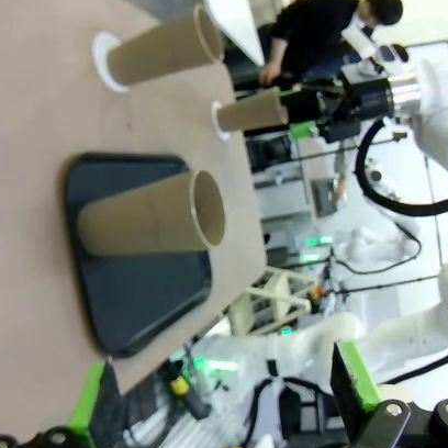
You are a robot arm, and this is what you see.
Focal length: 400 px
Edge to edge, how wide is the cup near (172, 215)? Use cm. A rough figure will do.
Somewhere near 7 cm.
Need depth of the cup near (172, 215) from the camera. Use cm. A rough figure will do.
Close to 39 cm.
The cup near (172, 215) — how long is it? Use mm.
169 mm.
